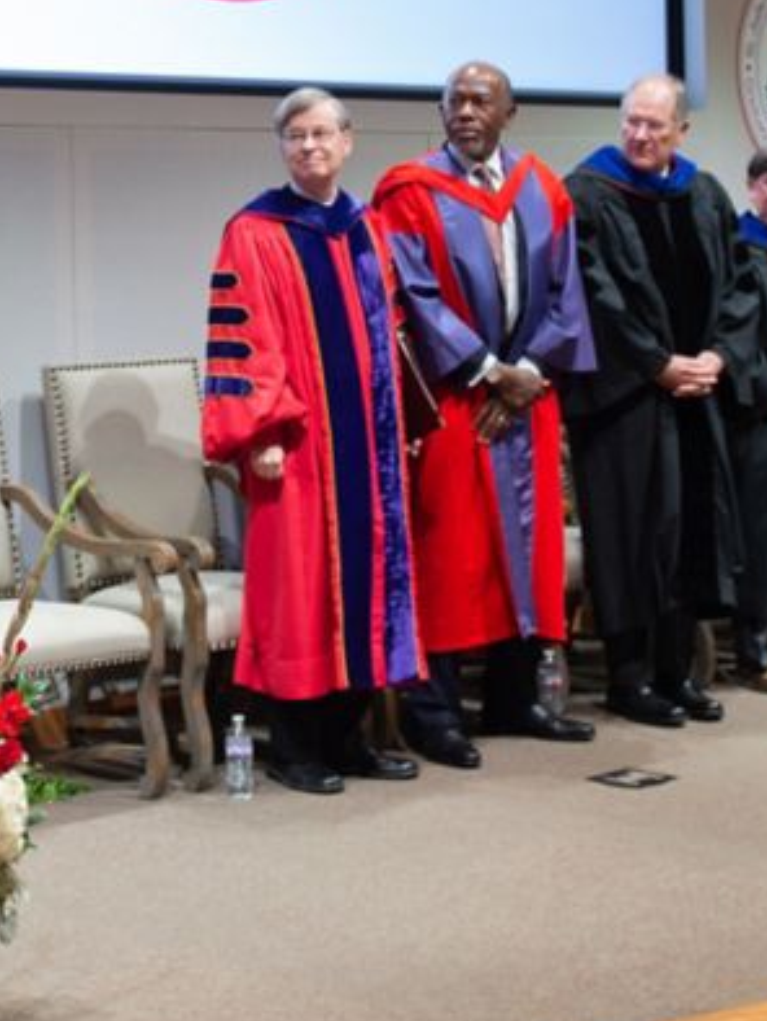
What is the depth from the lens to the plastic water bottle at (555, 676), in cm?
599.2
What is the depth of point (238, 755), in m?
5.203
